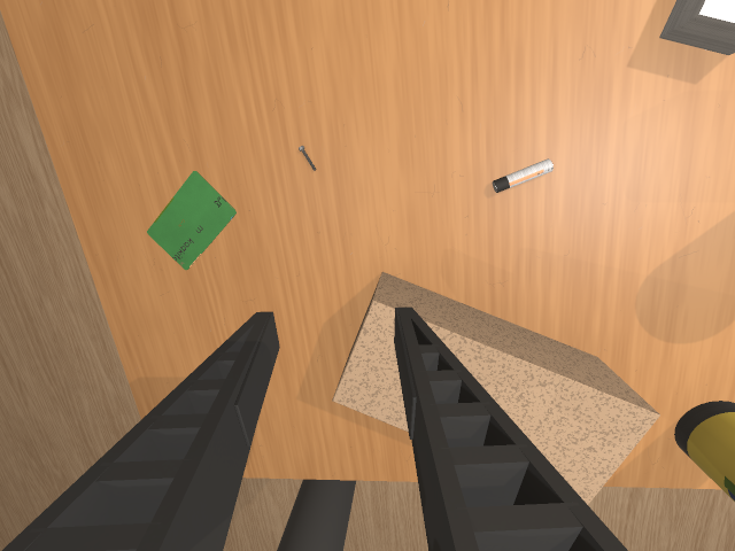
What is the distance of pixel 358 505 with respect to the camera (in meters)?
1.286

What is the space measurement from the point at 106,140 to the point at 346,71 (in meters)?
0.235

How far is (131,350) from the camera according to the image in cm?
36.5

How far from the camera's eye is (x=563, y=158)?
257 millimetres

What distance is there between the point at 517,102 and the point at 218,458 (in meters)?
0.292

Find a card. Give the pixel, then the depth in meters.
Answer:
[191, 220], 0.313 meters

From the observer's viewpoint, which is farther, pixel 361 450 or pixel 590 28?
pixel 361 450

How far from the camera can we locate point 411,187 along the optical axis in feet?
0.913

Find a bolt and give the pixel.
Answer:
(302,149)

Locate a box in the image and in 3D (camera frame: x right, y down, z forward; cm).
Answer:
(515, 372), at (10.3, 6.8, 22.6)

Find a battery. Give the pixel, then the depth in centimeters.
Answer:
(523, 176), 25.5 centimeters

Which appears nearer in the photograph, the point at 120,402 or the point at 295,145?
the point at 295,145

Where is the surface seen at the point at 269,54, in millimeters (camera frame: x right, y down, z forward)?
(-81, -181, 265)

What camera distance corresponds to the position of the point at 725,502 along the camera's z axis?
1.072 metres

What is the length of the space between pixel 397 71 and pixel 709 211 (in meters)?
0.269

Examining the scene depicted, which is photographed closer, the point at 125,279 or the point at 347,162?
the point at 347,162

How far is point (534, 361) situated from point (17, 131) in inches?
62.59

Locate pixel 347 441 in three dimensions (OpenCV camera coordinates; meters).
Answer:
(-0.022, 0.185, 0.360)

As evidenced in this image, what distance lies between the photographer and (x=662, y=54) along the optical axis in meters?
0.231

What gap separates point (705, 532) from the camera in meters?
1.112

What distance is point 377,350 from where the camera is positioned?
0.773ft
